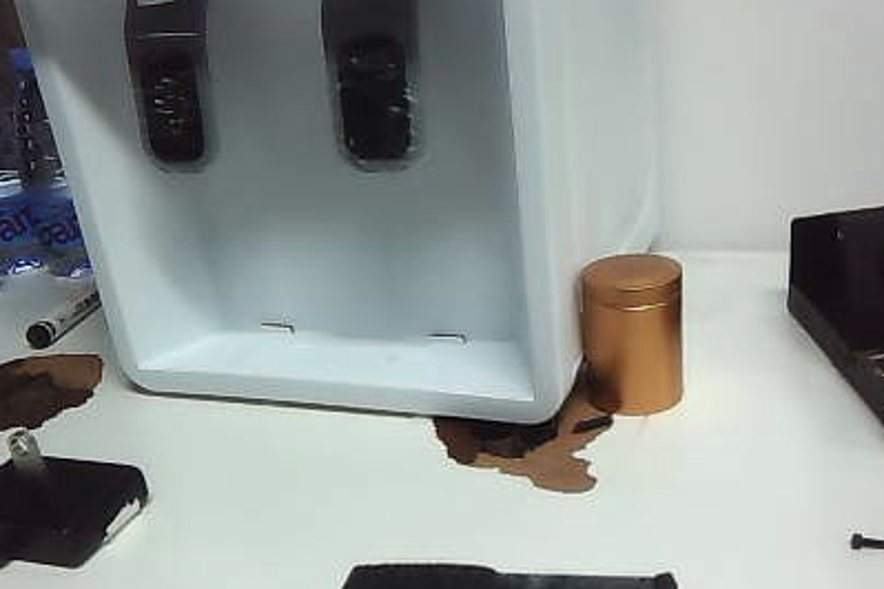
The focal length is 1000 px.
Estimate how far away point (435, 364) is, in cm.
49.4
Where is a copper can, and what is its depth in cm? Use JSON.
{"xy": [630, 288], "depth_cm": 45.0}
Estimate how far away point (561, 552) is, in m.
0.39
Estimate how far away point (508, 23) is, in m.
0.39
